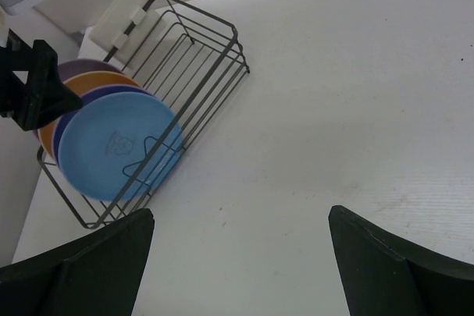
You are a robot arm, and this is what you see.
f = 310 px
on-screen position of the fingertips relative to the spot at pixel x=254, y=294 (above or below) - Above.
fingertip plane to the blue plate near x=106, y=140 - 26.9 centimetres.
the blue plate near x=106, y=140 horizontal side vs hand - Left.
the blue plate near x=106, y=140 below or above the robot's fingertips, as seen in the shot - Above.
